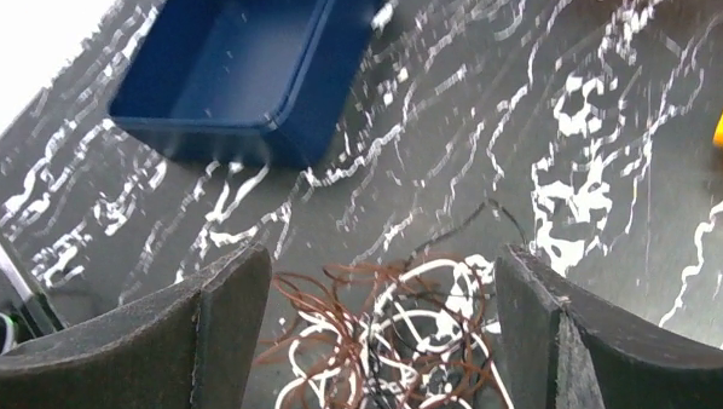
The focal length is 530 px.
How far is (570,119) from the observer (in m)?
0.311

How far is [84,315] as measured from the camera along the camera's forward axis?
1.435 feet

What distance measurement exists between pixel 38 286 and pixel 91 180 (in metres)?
0.102

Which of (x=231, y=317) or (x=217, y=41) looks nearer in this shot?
(x=231, y=317)

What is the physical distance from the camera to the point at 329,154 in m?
0.389

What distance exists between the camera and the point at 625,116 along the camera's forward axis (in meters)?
0.295

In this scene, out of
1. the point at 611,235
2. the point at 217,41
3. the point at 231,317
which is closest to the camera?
the point at 231,317

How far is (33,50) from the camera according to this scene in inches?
25.60

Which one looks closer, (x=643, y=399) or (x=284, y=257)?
(x=643, y=399)

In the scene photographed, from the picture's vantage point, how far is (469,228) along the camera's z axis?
1.026 ft

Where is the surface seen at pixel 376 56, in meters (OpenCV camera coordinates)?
(0.013, -0.116, 0.408)

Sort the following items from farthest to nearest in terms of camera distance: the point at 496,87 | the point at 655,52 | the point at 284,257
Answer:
the point at 284,257
the point at 496,87
the point at 655,52

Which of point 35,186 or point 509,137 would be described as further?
point 35,186

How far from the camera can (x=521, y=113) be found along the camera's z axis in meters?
0.329

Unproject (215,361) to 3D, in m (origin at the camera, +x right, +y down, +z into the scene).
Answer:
(-0.030, 0.032, 0.112)

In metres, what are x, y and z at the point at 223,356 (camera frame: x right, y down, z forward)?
(-0.029, 0.032, 0.116)

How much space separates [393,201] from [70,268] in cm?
30.3

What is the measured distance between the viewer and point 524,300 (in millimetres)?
113

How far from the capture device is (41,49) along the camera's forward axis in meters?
0.653

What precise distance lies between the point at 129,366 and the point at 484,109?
0.985 feet

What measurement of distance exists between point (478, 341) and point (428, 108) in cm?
16.5

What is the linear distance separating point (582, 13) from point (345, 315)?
0.253 metres

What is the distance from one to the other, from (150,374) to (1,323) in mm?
433
